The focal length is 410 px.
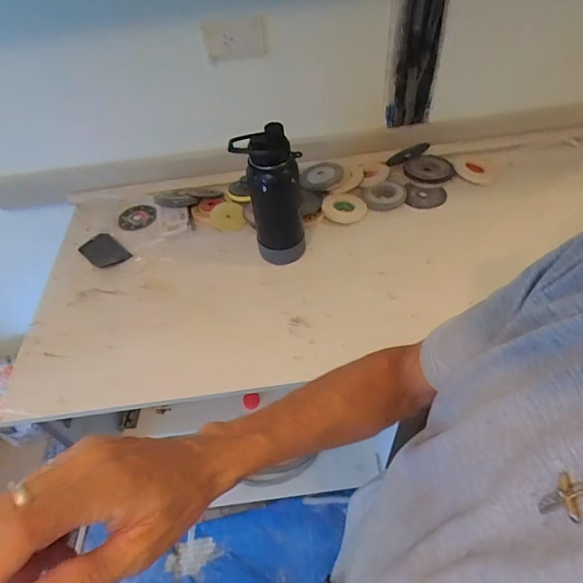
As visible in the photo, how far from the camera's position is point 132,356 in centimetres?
68.9

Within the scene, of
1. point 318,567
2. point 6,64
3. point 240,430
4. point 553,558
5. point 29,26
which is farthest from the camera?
point 318,567

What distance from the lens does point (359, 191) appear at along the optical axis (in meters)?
0.945

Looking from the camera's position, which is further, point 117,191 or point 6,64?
point 117,191

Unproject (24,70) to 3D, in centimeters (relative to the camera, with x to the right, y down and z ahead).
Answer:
(-47.8, -39.6, 73.2)

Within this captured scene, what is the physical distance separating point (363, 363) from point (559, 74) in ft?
3.564

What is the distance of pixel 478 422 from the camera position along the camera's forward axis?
0.847ft

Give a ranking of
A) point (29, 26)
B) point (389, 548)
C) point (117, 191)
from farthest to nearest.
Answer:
point (117, 191) → point (29, 26) → point (389, 548)

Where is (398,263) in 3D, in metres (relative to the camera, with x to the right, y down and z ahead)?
(0.209, -0.054, 0.801)

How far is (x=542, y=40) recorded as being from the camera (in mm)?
1000

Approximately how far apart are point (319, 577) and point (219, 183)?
1.161m

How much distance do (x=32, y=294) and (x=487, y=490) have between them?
1.481 m

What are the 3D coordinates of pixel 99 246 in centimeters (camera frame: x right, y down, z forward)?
(-41.7, -9.8, 88.9)

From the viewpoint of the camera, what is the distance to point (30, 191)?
39.26 inches

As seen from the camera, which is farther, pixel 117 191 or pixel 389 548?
pixel 117 191

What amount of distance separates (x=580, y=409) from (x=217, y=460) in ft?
0.695

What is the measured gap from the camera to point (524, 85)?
1.055 m

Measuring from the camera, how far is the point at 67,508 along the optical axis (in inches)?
7.74

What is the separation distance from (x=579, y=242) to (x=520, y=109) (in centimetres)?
101.8

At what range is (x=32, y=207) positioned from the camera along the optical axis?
3.422 feet

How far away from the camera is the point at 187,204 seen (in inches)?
36.38

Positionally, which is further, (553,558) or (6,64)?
(6,64)

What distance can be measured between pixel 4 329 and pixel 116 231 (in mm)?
847
